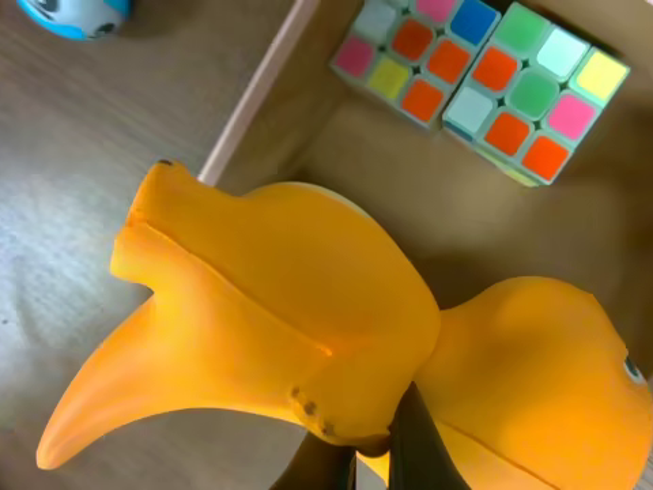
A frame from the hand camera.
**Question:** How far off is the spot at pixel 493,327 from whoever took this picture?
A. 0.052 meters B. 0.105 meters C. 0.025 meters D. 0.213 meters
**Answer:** B

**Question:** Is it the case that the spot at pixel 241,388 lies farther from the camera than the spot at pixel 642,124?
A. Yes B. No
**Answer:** B

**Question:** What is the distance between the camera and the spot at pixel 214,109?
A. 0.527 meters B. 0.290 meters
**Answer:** B

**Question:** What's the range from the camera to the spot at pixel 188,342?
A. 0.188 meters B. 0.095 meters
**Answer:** B

